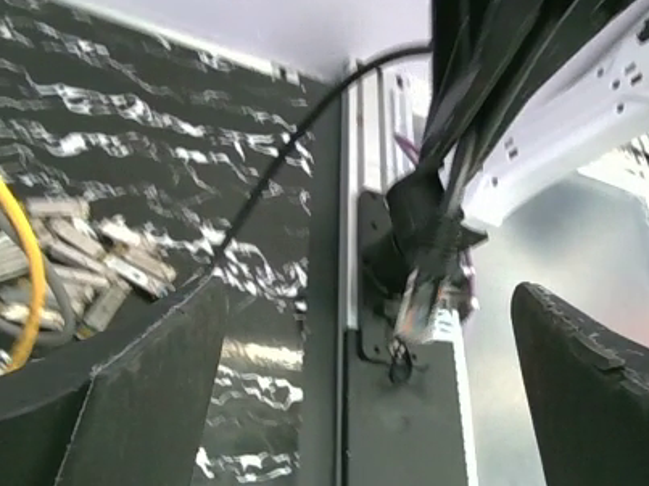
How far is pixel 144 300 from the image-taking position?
53.6cm

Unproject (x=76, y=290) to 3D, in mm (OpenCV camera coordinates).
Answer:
(-193, 37, 508)

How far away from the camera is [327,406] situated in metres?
0.559

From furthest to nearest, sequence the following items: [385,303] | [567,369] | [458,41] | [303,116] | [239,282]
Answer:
[303,116], [385,303], [239,282], [458,41], [567,369]

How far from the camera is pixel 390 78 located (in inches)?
32.43

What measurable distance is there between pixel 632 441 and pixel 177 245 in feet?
1.719

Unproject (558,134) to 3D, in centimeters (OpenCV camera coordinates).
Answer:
(17.5, -8.1, 45.4)

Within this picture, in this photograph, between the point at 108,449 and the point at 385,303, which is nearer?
the point at 108,449

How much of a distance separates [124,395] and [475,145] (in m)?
0.160

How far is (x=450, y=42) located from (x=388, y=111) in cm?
56.8

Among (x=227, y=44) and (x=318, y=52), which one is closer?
(x=227, y=44)

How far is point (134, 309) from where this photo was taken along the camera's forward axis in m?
0.528

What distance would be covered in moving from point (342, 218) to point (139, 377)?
0.582 metres

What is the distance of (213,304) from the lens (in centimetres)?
14.1

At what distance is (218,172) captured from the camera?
635 mm

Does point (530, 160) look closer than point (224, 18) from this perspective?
Yes

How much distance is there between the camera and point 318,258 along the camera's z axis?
63.6cm

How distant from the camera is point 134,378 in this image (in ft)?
0.318

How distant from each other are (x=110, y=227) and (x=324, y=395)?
0.772ft

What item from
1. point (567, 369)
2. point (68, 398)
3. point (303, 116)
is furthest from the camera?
point (303, 116)

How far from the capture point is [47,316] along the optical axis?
1.602 ft

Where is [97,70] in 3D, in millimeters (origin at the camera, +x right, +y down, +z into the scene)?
(-227, -175, 641)

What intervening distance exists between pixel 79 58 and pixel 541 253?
1.866 ft
